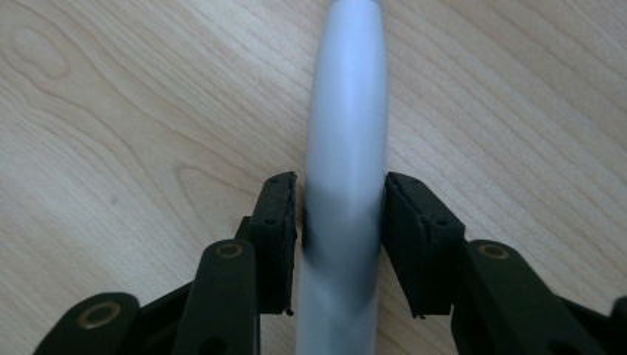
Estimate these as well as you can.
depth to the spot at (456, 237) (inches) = 2.7
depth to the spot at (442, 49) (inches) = 4.4
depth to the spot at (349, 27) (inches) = 3.9
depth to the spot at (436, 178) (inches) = 4.4
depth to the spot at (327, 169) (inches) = 3.3
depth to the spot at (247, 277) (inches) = 2.4
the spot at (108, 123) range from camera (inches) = 4.6
